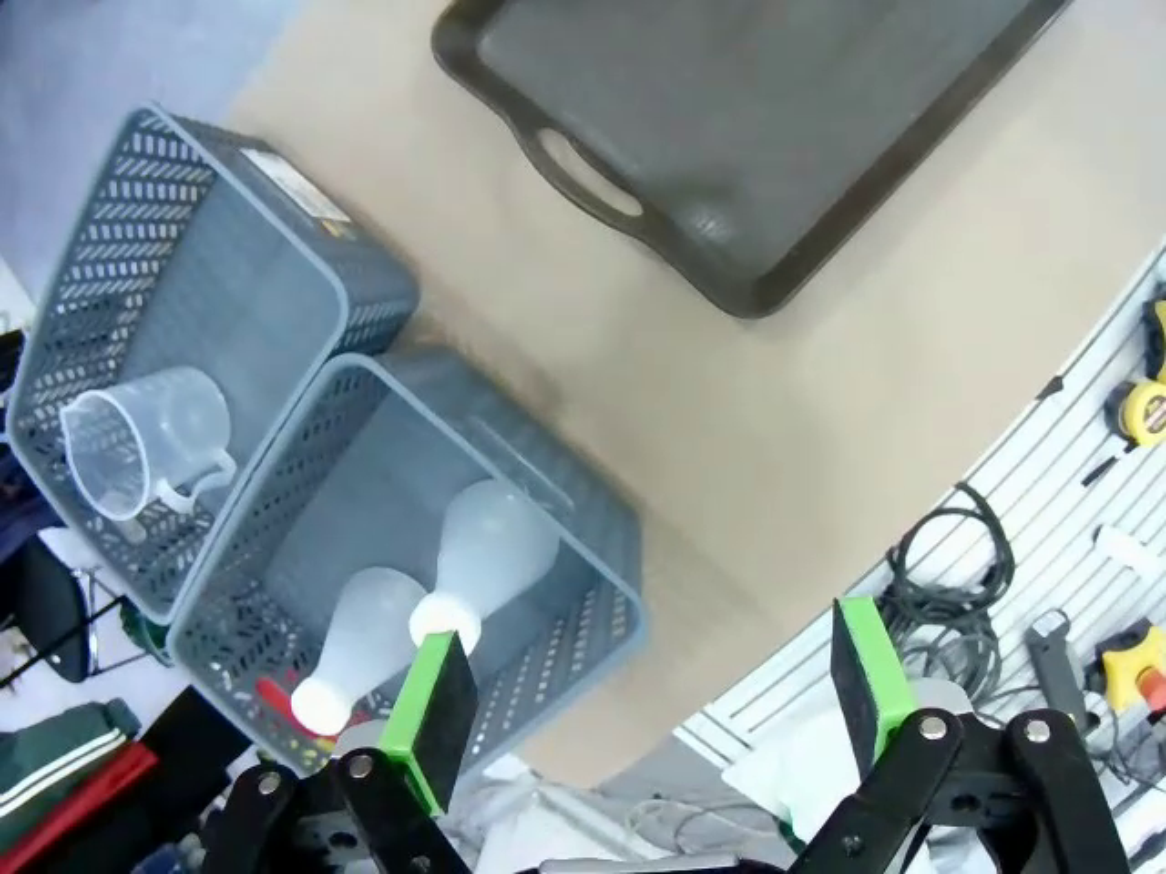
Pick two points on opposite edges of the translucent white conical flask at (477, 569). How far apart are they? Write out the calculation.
True size: about 6.0 cm
Opposite edges: (439, 556), (527, 586)
Apparent size = sqrt((527 - 439)^2 + (586 - 556)^2) = 93 px
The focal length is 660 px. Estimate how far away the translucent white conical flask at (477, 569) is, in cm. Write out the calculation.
Depth = focal length * true size / apparent size = 660 * 6.0 / 93 = 42.6 cm
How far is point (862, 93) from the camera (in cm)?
35.6
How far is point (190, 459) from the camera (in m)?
0.429
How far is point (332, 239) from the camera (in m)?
0.367
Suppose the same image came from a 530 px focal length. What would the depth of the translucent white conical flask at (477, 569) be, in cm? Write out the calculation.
Depth = focal length * true size / apparent size = 530 * 6.0 / 93 = 34.2 cm
